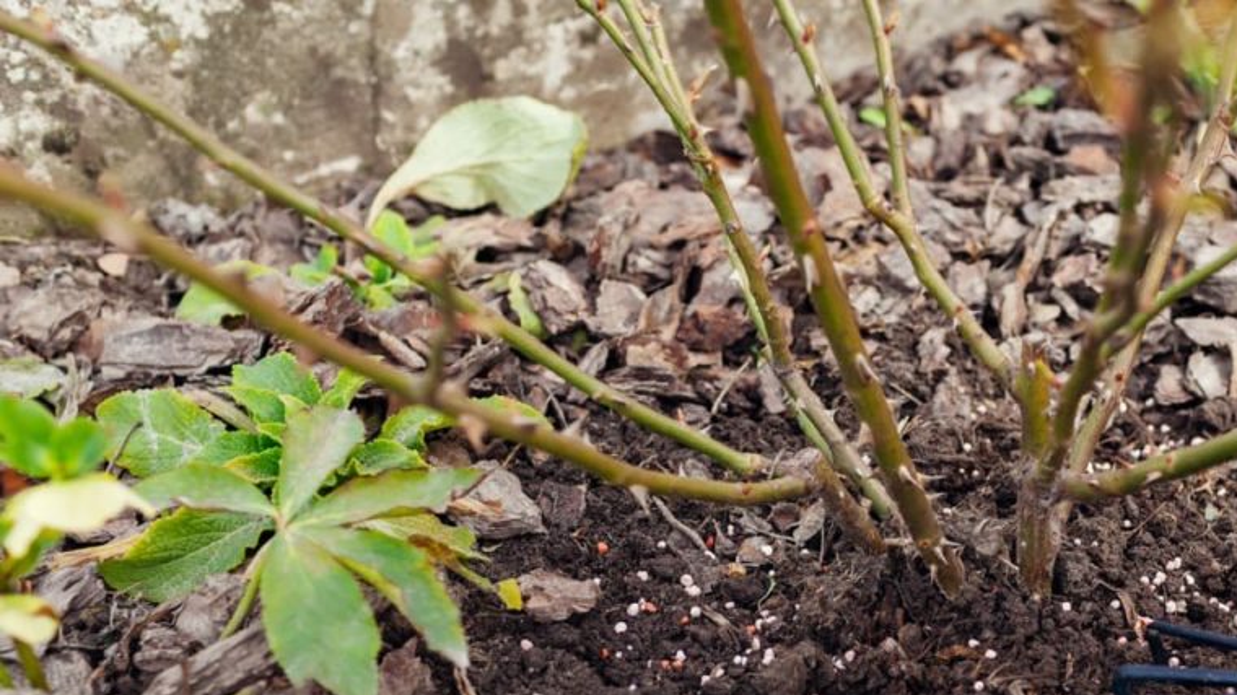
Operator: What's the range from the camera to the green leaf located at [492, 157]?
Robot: Close to 117.1 cm.
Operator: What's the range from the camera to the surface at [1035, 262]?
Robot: Close to 117.6 cm.
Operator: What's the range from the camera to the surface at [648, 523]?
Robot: Close to 99.7 cm.
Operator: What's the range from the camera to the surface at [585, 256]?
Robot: Close to 116.0 cm.
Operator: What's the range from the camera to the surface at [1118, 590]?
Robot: Close to 96.1 cm.
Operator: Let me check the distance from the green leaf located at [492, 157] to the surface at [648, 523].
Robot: Best guess: 29.5 cm.
